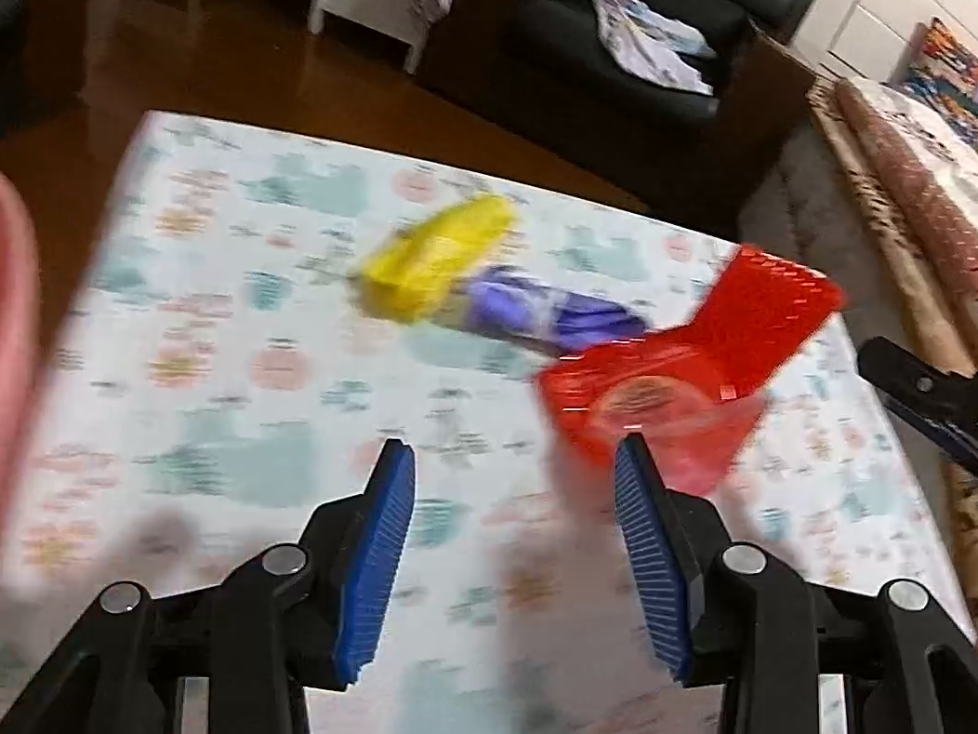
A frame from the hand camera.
Q1. Quick check: width of the purple wrapper?
A1. Around 2.8 cm across.

Q2. Length of the straight line joining the yellow plastic bag at x=410, y=276 and the purple wrapper at x=508, y=301?
A2. Around 4.9 cm, point to point.

Q3. Please check if the yellow plastic bag at x=410, y=276's width goes beyond 6.1 cm.
A3. no

